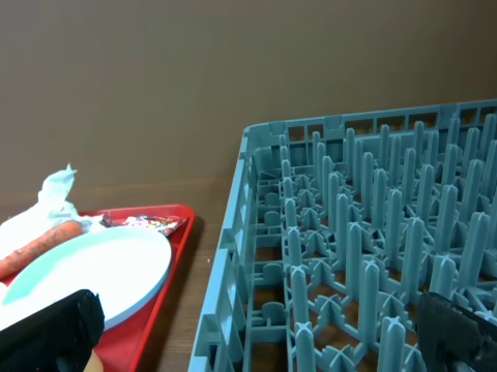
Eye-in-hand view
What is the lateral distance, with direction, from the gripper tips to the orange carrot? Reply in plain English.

Probably 10.3 inches left.

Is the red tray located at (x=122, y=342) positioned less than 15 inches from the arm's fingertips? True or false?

True.

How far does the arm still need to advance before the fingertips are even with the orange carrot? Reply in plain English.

12.5 inches forward.

